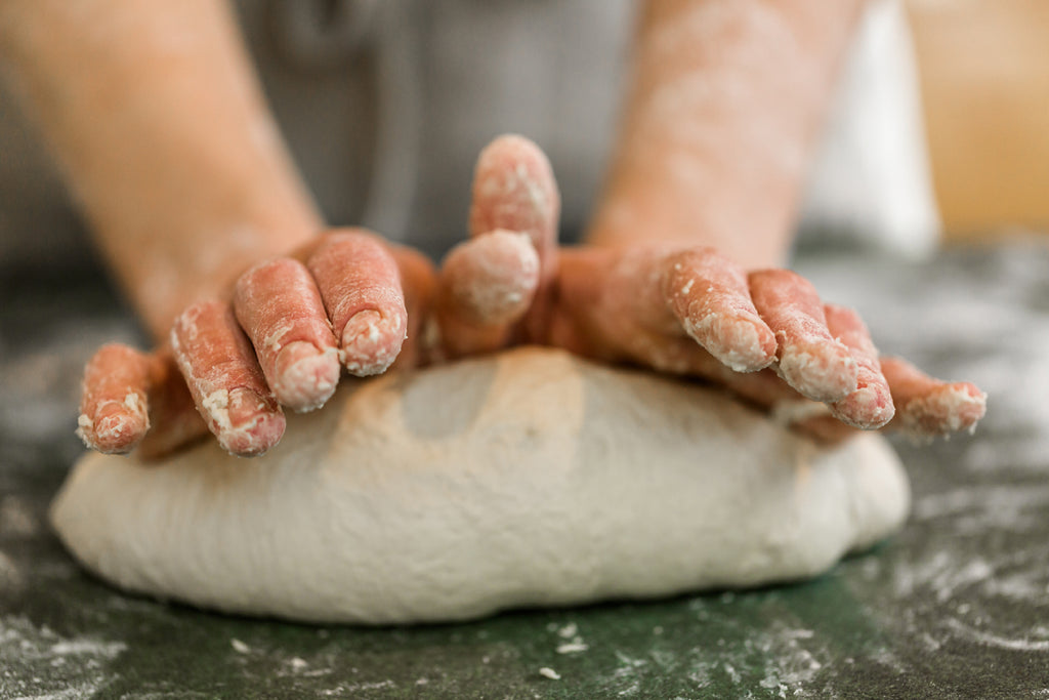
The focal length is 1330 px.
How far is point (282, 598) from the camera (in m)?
0.40
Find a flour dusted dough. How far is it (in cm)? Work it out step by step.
Pixel: (486, 499)
Opposite edges: (57, 525), (901, 475)
Apparent size = √((901 − 57)² + (525 − 475)²) = 845 px
Physical size ≈ 26.5 cm
Distance from the camera = focal length × physical size ÷ apparent size = 1330 × 26.5 ÷ 845 = 41.7 cm
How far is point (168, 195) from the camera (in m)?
0.53
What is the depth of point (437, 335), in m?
0.45
